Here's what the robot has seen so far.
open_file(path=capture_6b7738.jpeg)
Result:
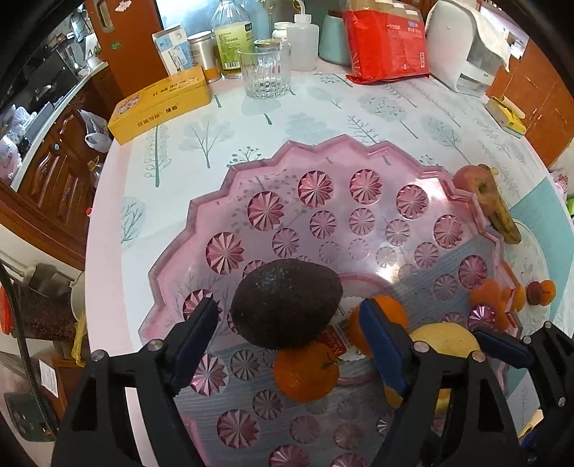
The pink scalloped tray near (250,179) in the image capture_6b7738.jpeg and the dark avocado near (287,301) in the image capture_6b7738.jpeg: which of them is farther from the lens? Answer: the pink scalloped tray
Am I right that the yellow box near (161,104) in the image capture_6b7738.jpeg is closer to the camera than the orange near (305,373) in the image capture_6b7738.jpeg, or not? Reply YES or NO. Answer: NO
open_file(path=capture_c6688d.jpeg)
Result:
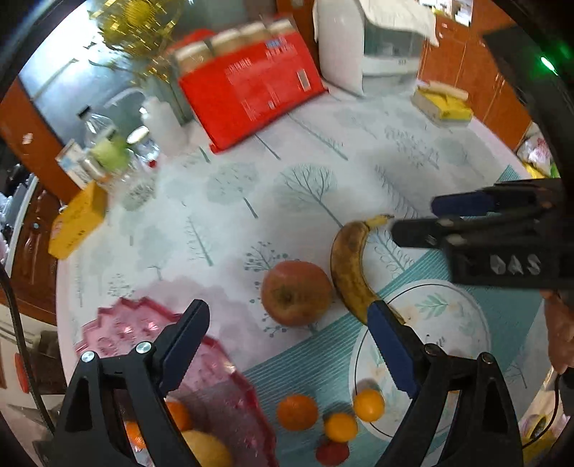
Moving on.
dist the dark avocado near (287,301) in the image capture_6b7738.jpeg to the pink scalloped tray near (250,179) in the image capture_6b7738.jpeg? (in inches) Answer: roughly 3 inches
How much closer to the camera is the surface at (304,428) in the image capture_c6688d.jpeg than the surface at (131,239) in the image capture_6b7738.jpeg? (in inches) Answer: 2 inches
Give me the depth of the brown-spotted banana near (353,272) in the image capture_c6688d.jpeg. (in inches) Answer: roughly 8 inches
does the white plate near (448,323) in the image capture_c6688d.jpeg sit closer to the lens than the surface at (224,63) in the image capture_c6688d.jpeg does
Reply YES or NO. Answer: YES
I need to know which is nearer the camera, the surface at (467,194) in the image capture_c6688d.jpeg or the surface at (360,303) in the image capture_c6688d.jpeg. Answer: the surface at (467,194) in the image capture_c6688d.jpeg
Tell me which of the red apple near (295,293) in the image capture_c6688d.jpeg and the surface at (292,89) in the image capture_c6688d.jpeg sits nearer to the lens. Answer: the red apple near (295,293) in the image capture_c6688d.jpeg
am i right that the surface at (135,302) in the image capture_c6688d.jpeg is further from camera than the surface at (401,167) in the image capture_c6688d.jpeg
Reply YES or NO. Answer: NO
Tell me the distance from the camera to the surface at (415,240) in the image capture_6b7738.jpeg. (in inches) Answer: roughly 7 inches
